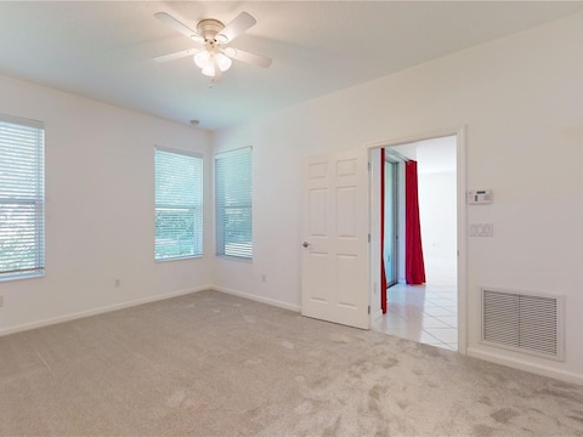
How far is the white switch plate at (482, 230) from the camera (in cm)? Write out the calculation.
Edge pixels: (468, 230), (493, 230)
Real span ≈ 22.5 cm
Apparent span = 493 - 468 = 25 px
Focal length ≈ 310 px
Depth = focal length * real span / apparent span = 310 * 22.5 / 25 = 279.0 cm
